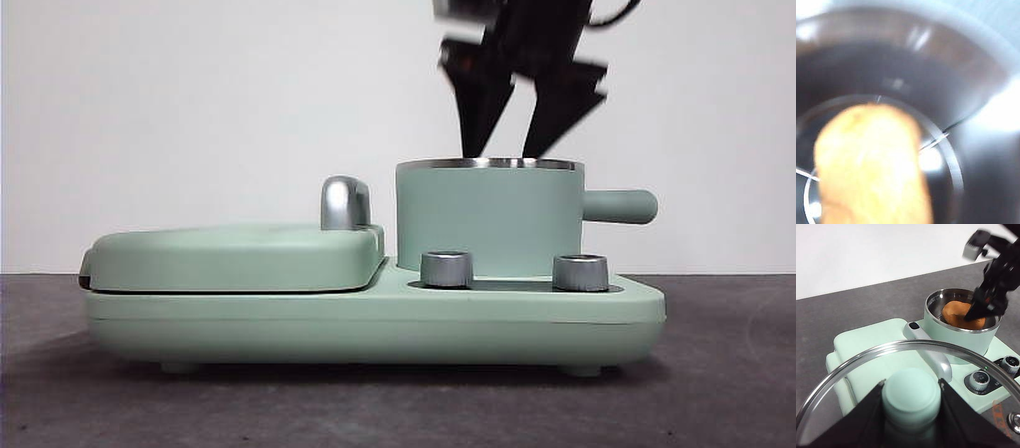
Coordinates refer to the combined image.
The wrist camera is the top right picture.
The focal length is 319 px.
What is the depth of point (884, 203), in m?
0.126
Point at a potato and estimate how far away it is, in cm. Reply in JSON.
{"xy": [874, 204], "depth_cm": 12.6}
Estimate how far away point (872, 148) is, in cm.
12.8
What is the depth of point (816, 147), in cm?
12.8
